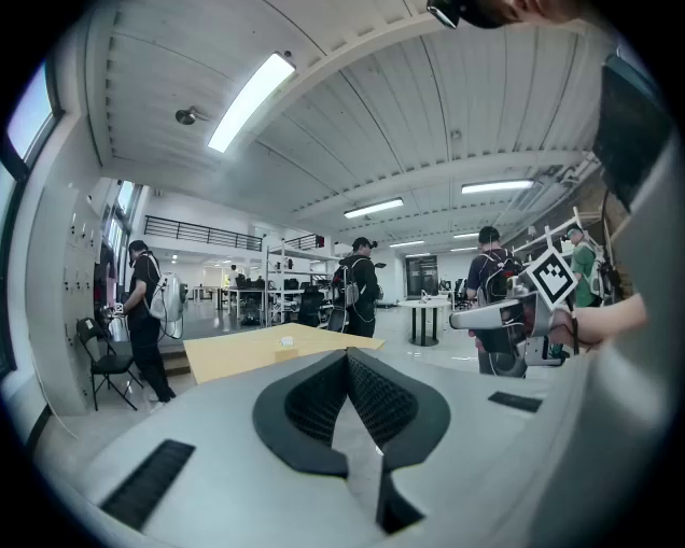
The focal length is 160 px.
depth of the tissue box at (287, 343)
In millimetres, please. 753 mm
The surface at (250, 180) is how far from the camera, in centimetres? 224.2 cm
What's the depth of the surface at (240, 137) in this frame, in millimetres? 1280 mm
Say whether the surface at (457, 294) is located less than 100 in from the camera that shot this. no
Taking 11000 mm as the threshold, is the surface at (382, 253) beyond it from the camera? no
